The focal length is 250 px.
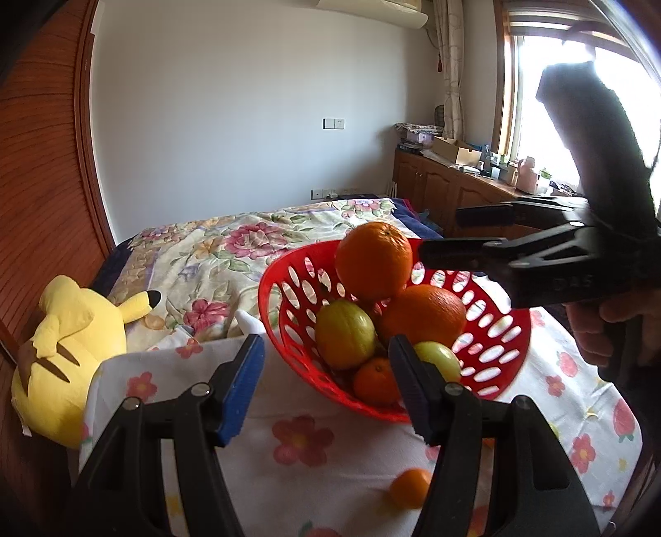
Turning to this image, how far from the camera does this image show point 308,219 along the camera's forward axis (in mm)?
1161

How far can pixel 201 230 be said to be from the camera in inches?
41.28

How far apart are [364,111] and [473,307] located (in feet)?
6.48

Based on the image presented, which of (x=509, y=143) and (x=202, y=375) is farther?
(x=509, y=143)

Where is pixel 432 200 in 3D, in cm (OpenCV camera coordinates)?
(76.7, -54.5, 171.0)

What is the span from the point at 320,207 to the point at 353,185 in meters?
0.93

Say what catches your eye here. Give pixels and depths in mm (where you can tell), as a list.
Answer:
- small orange (409, 488)
- yellow-green fruit (345, 339): 211 mm
- large orange (374, 260): 225 mm
- wooden cabinet (446, 194): 1558 mm
- cloth (306, 450): 174 mm
- yellow plush toy (62, 351)

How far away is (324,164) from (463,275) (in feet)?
6.03

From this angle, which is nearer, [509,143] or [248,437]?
[248,437]

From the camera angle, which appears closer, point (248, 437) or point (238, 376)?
point (238, 376)

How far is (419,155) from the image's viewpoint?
1760 millimetres

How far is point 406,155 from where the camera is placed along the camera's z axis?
6.047ft

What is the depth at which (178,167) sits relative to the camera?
149.0 centimetres

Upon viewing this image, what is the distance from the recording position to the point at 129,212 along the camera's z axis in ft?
4.93

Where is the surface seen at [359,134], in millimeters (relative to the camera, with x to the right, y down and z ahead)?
(245, -1127, 1805)

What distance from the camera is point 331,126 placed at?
1707 millimetres

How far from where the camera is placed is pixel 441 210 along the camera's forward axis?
1.65 meters

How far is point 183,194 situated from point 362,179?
1.46 meters
